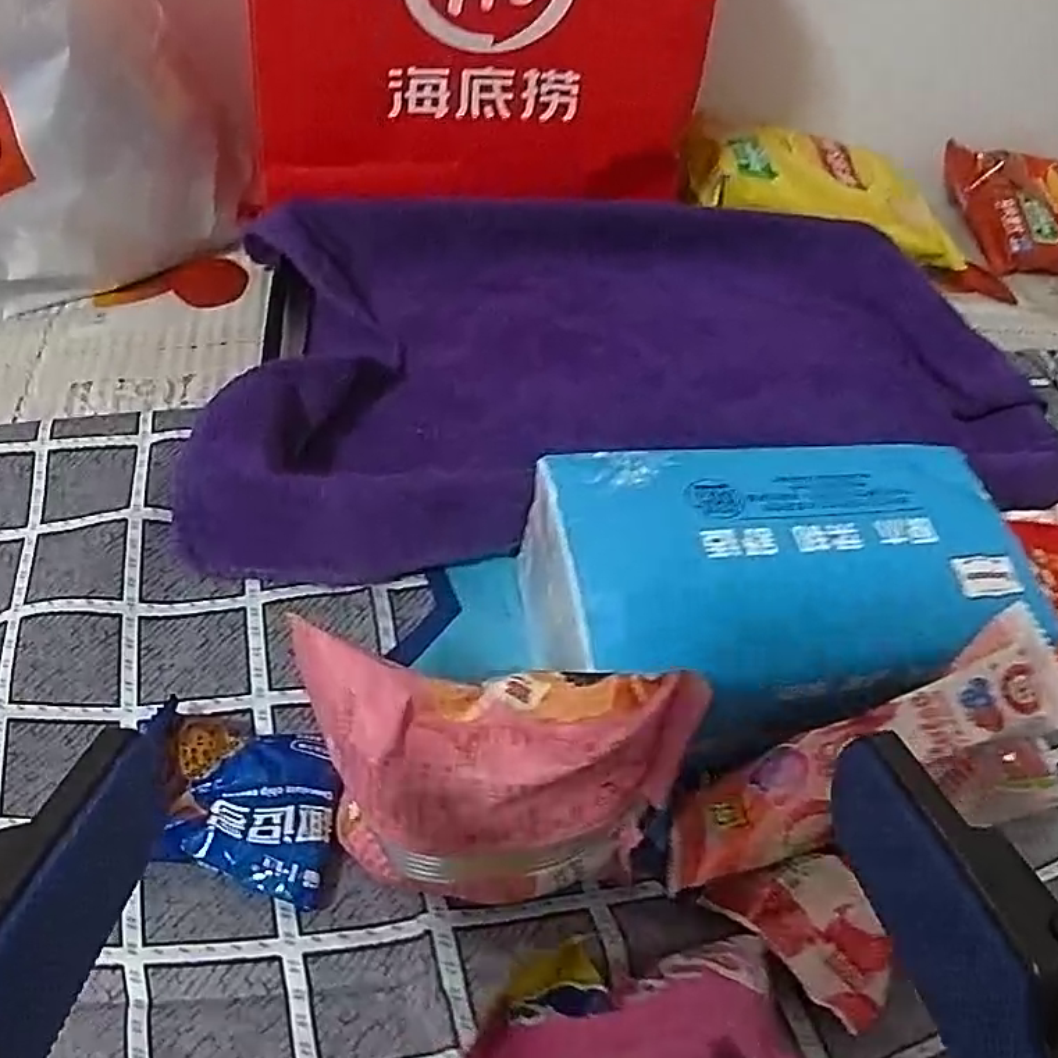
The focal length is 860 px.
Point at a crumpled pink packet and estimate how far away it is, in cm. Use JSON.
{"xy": [502, 759], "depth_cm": 17.6}
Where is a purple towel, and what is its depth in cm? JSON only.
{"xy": [627, 342], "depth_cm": 39.0}
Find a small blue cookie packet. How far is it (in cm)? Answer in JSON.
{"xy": [259, 822], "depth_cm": 20.7}
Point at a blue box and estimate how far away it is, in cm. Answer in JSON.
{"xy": [766, 572], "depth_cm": 22.4}
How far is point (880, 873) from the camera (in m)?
0.091
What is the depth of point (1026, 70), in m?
0.525
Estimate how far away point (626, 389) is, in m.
0.365
